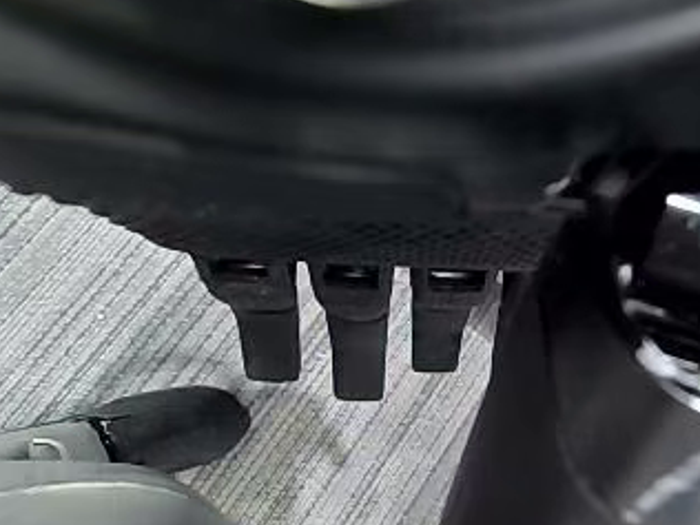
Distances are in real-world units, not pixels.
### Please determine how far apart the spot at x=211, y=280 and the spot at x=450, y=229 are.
0.051 meters

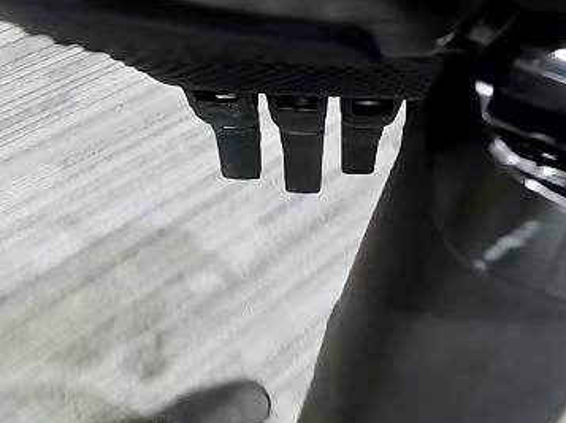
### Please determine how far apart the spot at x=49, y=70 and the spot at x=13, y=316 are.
0.300 meters

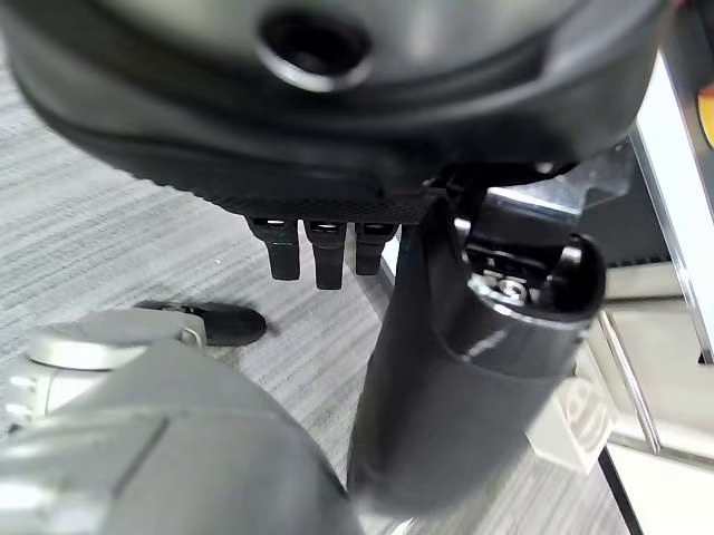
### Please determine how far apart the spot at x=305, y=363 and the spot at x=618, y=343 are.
0.766 meters

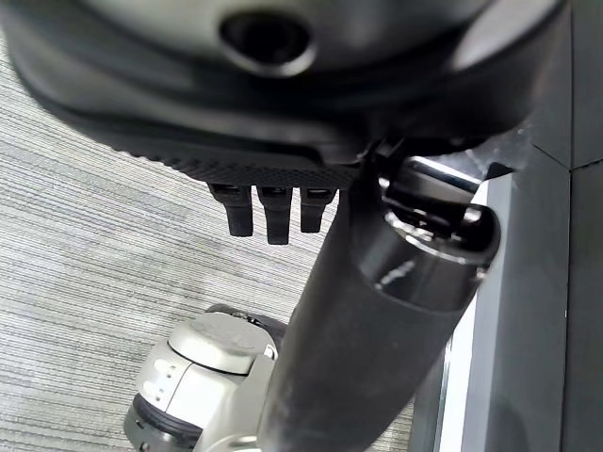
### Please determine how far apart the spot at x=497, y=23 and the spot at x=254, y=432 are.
0.193 meters

